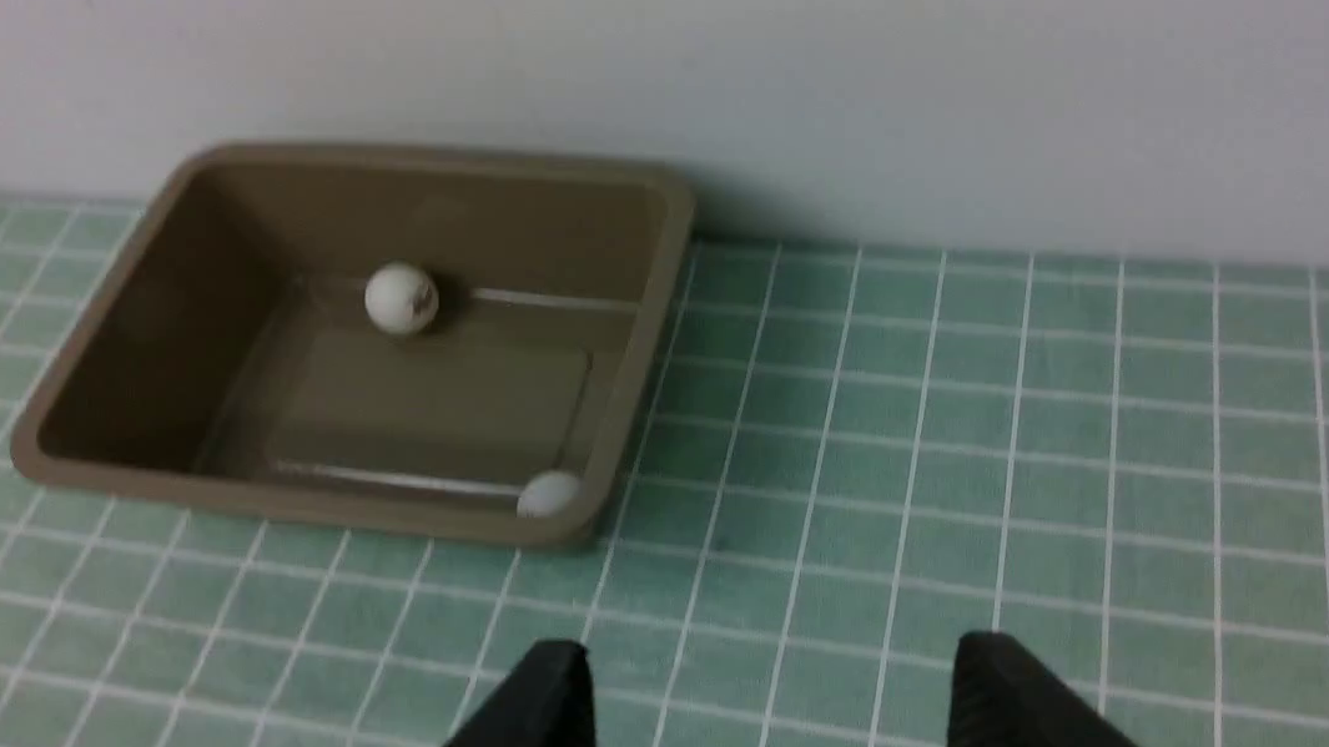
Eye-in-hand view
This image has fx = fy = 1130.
1. For a two-finger grasp, how wide is the ball near (402,293)? Answer in cm.
4.1
2. Give me the range from the camera to the ball near (402,293). Answer in cm.
64.4
